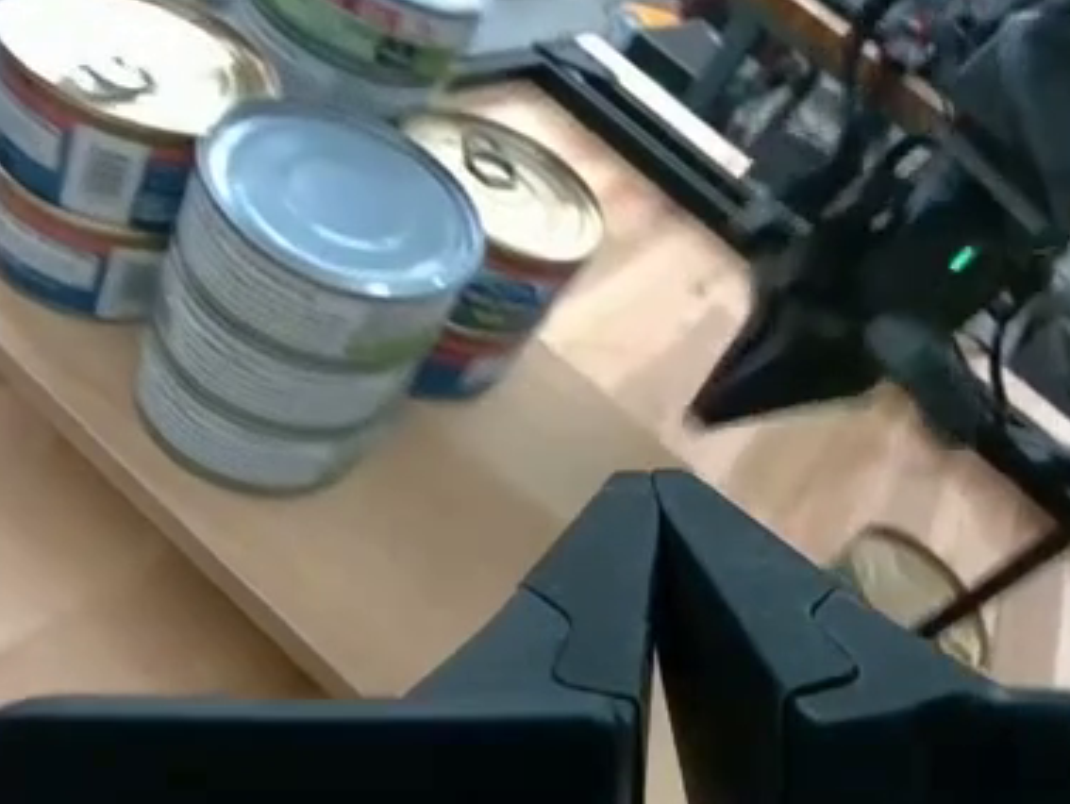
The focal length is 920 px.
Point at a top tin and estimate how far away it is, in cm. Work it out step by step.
Location: (332, 193)
Edges: (211, 134), (477, 267)
Size in pixels = √((477 - 211)² + (267 - 134)²) = 297 px
Physical size ≈ 8.3 cm
Depth = focal length · physical size / size in pixels = 920 · 8.3 / 297 = 25.7 cm
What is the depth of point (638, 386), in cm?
52.5
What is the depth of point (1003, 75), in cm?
33.0
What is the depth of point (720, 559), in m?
0.08
